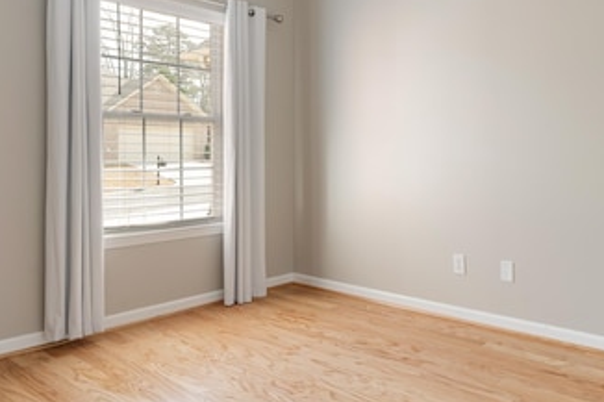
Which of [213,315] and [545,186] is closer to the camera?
[545,186]

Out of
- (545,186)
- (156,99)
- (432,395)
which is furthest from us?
(156,99)

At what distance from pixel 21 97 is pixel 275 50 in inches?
75.5

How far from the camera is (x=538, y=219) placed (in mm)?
2964

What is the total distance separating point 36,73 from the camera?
3.19 m

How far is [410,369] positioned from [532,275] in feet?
3.25

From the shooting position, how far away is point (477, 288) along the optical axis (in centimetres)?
332

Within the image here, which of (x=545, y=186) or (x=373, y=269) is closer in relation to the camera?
(x=545, y=186)

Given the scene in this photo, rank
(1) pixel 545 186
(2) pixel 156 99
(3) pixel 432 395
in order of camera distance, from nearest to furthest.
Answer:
(3) pixel 432 395 → (1) pixel 545 186 → (2) pixel 156 99

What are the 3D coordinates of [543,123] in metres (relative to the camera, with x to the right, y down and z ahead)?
(1.46, -0.47, 2.88)

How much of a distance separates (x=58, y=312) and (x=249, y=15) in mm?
2394

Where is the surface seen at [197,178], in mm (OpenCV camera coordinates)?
(-744, -186, 3998)

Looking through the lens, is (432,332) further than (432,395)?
Yes

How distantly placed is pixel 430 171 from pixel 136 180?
2013 mm

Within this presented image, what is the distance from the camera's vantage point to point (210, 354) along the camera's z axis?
121 inches

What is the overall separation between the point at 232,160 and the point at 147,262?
908mm

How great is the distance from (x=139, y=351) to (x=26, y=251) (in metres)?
0.87

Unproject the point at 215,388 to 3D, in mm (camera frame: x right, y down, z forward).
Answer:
(-379, 870, 2636)

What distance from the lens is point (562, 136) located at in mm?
2805

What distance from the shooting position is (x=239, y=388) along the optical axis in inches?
103

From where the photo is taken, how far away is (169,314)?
3.87 m

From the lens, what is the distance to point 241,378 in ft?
8.92

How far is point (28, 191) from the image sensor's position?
324cm
